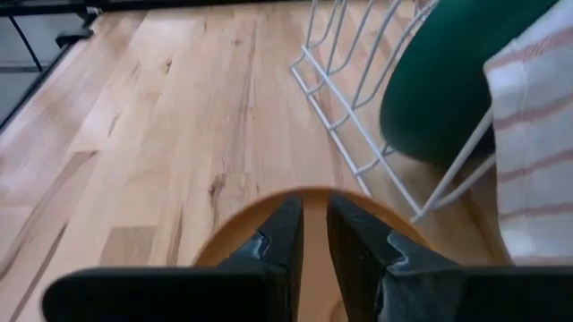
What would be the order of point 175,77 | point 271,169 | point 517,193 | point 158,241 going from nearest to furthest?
1. point 517,193
2. point 158,241
3. point 271,169
4. point 175,77

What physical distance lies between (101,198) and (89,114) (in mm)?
153

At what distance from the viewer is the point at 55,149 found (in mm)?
346

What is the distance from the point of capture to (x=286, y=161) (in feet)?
1.065

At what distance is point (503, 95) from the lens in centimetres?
15.2

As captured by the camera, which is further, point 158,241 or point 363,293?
point 158,241

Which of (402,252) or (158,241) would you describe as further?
(158,241)

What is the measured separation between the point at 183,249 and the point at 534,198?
26.0 cm

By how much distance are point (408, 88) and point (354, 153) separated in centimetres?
12.7

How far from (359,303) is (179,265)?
21.8 centimetres

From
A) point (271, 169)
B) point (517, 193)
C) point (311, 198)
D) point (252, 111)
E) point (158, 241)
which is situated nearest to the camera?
point (517, 193)

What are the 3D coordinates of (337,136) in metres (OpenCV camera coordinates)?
(0.062, -0.030, 0.346)

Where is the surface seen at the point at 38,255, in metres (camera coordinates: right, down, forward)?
(-0.223, 0.085, 0.261)

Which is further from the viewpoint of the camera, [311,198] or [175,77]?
[175,77]

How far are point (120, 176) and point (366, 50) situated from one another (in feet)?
1.301

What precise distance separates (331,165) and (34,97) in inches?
17.03

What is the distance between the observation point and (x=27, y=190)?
0.308 metres

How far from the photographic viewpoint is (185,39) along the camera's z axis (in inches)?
20.05

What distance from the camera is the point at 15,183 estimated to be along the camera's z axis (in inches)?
12.37

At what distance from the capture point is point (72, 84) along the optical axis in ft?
1.421

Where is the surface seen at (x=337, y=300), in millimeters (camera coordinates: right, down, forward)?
(37, 96, 200)

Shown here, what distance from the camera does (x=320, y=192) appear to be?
22.7 centimetres

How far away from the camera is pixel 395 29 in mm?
509
